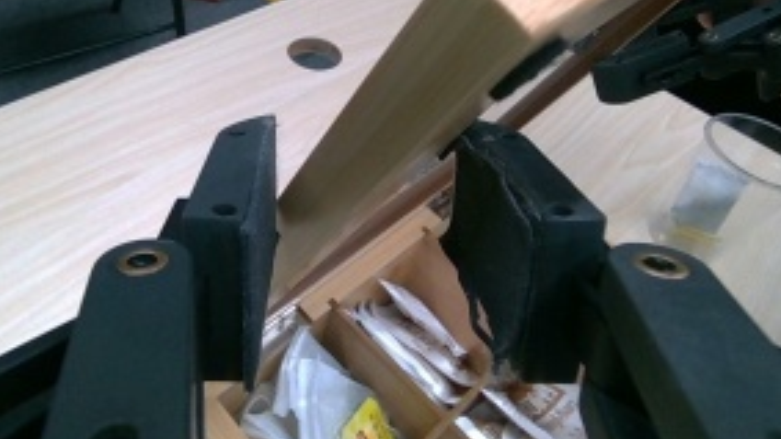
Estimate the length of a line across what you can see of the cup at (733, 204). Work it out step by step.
Physical span ≈ 8.9 cm
Opposite edges: (709, 247), (778, 128)
Apparent span = √((778 − 709)² + (247 − 128)²) = 138 px
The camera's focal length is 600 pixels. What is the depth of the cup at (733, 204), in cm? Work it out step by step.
Depth = focal length × physical span ÷ apparent span = 600 × 8.9 ÷ 138 = 38.7 cm
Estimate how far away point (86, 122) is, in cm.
44.5
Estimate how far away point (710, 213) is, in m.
0.39
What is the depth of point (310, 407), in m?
0.24
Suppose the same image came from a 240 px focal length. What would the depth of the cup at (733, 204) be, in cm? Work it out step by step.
Depth = focal length × physical span ÷ apparent span = 240 × 8.9 ÷ 138 = 15.5 cm
